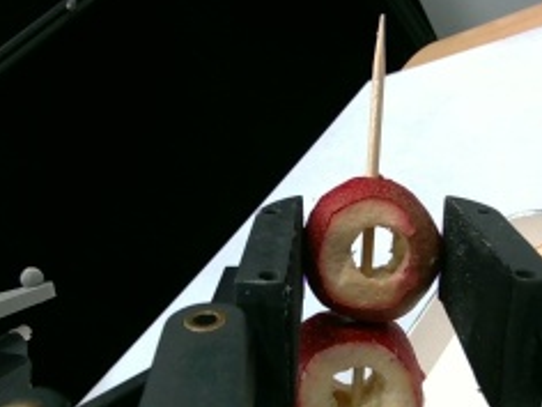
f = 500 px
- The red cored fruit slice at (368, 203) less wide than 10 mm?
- No
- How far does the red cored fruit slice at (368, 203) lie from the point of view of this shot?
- 8.4 cm
